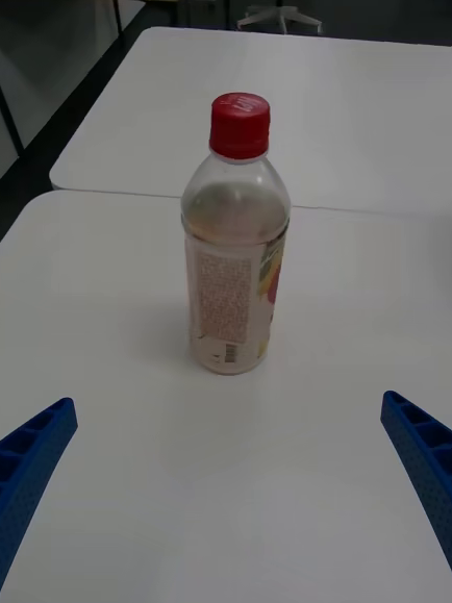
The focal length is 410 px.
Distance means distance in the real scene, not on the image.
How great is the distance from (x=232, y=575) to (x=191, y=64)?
0.794 m

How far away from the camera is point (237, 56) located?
78.0 centimetres

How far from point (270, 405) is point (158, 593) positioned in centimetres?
14.2

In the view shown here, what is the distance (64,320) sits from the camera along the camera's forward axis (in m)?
0.375

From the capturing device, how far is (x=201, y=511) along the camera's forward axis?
0.905 ft

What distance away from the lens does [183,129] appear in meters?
0.600

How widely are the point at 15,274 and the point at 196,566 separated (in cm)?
31.1

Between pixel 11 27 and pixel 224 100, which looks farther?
pixel 11 27

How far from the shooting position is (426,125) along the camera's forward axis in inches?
24.41

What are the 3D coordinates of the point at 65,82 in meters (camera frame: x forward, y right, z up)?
(2.237, -0.892, 1.213)

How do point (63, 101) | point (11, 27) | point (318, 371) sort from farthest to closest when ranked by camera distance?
point (63, 101)
point (11, 27)
point (318, 371)

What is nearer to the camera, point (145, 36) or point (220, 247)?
point (220, 247)

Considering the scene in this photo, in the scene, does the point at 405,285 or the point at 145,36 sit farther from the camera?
the point at 145,36

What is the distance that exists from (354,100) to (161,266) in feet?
1.585

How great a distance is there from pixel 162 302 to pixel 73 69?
2448 mm

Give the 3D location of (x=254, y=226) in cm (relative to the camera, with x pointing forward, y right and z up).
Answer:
(23.0, 1.6, 4.2)

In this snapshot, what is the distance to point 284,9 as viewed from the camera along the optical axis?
2953 millimetres

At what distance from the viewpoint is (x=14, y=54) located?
5.803 feet

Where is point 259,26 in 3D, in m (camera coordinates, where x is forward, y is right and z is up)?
(2.997, 0.254, 2.066)

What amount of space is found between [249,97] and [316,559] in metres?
0.278

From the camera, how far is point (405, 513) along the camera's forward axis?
0.915 feet

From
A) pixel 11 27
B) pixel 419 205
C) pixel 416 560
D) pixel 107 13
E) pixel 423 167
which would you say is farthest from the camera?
pixel 107 13

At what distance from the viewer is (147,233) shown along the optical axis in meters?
0.453
